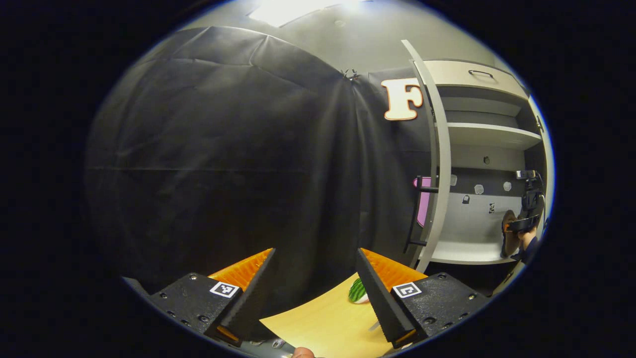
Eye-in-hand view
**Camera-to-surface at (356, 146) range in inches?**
37.6

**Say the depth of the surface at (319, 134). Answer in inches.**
27.8

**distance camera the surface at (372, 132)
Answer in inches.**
34.9

